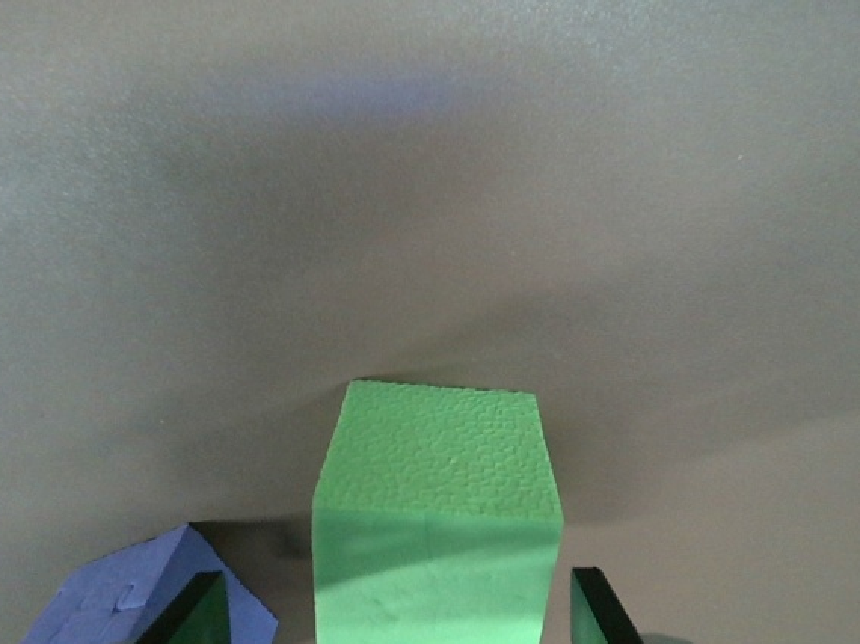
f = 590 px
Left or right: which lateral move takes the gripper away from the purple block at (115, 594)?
right
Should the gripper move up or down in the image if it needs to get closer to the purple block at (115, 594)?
down
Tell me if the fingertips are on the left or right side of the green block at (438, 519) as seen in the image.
left
